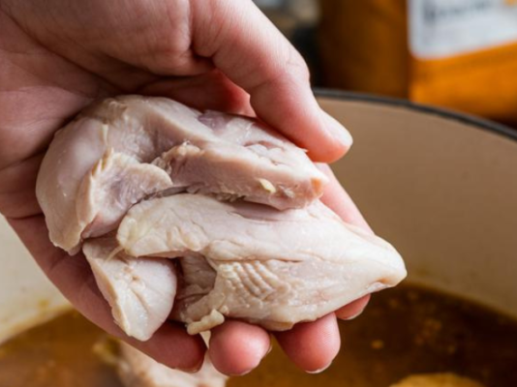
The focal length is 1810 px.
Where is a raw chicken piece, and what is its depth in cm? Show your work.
Pixel: (163, 163)
Edge pixels: (38, 173), (304, 154)
Size in pixels = √((304 − 38)² + (173 − 154)²) = 267 px
True size ≈ 8.7 cm
Depth = focal length × true size / size in pixels = 1810 × 8.7 / 267 = 59.0 cm
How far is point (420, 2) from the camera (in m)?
0.861
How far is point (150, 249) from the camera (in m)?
0.580
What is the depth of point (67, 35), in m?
0.603
